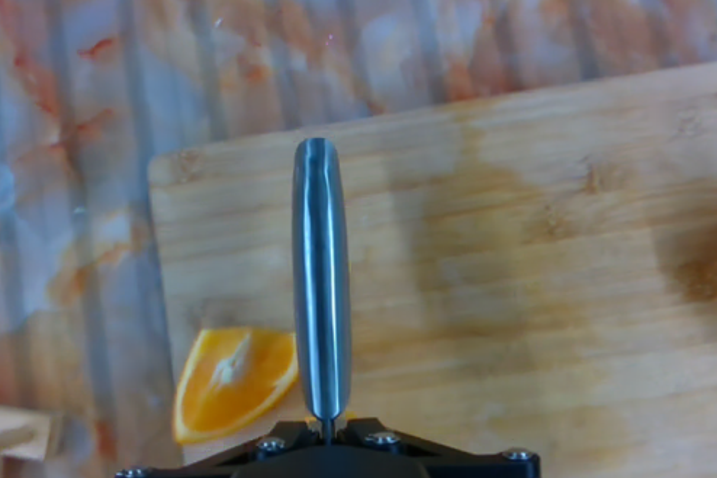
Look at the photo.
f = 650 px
<question>If a hand at the photo's centre retreats from the orange near [243, 369], does it go left or right?
A: right
B: left</question>
<answer>A</answer>
<question>To set a sponge in the same half of the image as the orange near [243, 369], should the robot put it in the right or left half?
A: left
B: right</question>
<answer>A</answer>
